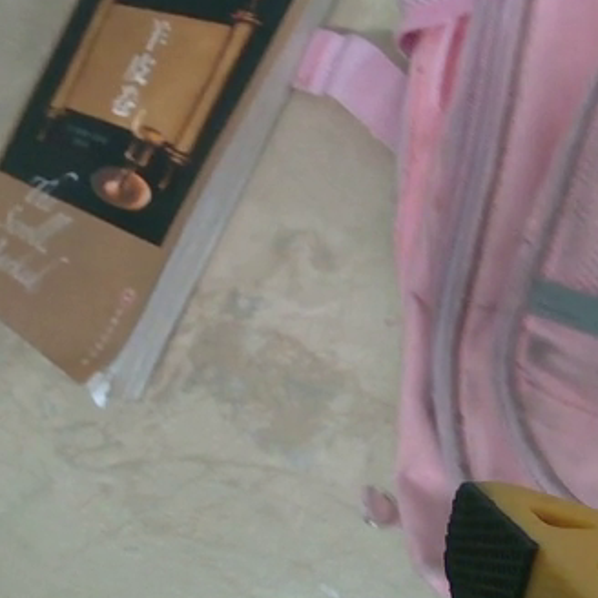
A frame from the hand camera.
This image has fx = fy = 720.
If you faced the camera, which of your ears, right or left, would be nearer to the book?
Right

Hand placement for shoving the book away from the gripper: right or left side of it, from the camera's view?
Right

